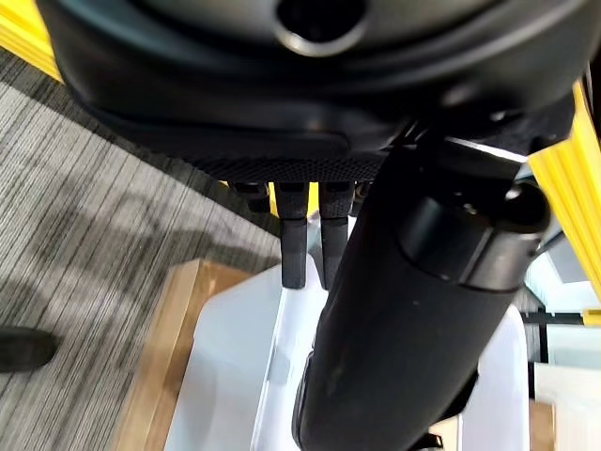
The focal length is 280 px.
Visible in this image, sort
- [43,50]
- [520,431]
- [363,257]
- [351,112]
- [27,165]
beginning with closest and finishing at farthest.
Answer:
[351,112] < [363,257] < [43,50] < [520,431] < [27,165]

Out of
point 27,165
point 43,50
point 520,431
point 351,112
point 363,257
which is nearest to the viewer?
point 351,112

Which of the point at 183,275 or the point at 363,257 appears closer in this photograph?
the point at 363,257

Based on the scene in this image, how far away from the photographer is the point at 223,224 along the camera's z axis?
25.20 inches

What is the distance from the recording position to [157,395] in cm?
41.9

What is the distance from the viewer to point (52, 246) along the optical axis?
1.508 feet

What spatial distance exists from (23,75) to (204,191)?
0.335 metres

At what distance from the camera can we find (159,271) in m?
0.551

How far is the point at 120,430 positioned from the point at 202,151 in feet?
2.081

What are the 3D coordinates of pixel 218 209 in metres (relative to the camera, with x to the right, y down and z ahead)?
(-0.217, -0.063, 0.637)

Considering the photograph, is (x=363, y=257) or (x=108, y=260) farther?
(x=108, y=260)

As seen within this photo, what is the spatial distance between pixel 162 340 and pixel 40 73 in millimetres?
497

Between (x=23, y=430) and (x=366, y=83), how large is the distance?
25.89 inches

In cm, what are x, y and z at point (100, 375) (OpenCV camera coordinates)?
(-36.3, 23.3, 48.0)

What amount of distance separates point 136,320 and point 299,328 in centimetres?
43.9

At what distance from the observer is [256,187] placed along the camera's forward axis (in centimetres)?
12.3

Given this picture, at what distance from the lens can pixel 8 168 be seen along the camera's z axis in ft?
1.432

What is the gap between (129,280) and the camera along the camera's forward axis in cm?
51.9

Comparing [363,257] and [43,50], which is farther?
[43,50]

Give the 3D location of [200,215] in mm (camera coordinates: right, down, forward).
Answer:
(-247, -47, 612)

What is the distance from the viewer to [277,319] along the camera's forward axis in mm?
241

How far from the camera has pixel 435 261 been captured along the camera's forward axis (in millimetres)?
62

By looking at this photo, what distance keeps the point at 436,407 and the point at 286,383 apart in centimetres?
15.3
